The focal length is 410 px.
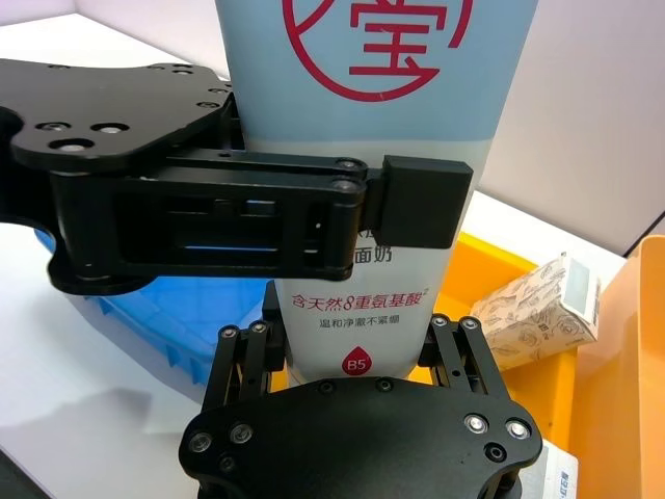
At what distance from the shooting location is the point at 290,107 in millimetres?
85

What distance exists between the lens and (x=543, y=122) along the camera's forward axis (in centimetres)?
40.8

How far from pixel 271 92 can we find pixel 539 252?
425 mm

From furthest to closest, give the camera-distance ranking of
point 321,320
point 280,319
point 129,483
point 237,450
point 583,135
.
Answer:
point 583,135, point 129,483, point 280,319, point 321,320, point 237,450

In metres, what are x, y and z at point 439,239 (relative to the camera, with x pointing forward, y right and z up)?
(0.099, 0.025, 0.002)

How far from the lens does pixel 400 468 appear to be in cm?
9.7

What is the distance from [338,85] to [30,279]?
35.1 centimetres

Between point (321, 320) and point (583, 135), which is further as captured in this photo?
point (583, 135)

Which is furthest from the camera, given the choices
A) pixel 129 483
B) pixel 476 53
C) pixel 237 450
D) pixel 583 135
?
pixel 583 135

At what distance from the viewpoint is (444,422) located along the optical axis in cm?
10.8

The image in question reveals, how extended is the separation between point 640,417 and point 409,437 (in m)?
0.18

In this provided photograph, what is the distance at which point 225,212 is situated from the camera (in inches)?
3.31

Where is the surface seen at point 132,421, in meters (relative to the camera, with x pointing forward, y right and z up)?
(0.267, -0.133, -0.114)

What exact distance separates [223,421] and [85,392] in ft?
0.72

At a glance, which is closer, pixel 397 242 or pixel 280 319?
pixel 397 242

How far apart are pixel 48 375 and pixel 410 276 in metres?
0.28

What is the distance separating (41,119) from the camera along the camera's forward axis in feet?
0.27

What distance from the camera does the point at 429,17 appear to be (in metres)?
0.07

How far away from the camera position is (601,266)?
43.7 centimetres

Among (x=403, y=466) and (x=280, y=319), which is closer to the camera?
(x=403, y=466)

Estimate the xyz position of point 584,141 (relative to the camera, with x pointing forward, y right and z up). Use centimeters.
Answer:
(39.9, 24.6, 10.5)

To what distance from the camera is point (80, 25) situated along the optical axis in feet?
2.15

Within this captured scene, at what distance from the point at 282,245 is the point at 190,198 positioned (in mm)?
21
